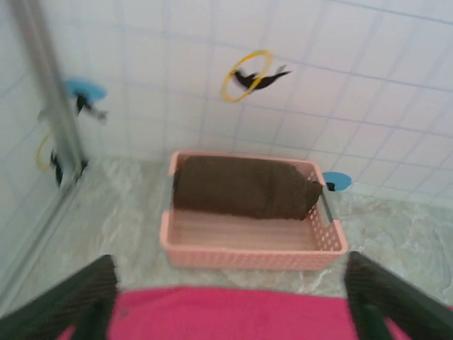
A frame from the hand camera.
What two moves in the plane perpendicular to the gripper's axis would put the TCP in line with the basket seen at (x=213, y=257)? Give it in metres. Shift 0.023 m to the left and 0.244 m down.
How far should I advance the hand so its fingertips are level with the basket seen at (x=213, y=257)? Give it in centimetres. I'd say 26.0 cm.
